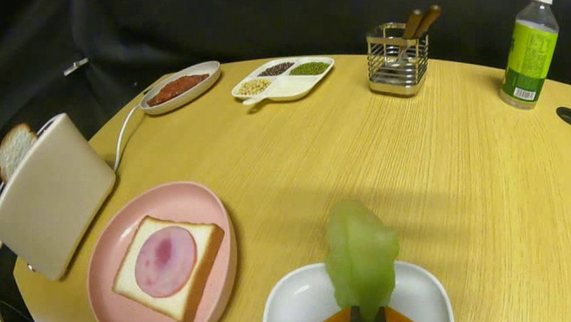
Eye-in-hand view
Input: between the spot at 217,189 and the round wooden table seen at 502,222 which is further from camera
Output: spot at 217,189
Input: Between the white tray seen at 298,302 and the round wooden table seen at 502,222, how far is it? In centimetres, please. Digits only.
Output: 19
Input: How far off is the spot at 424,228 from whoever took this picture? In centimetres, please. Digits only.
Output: 21
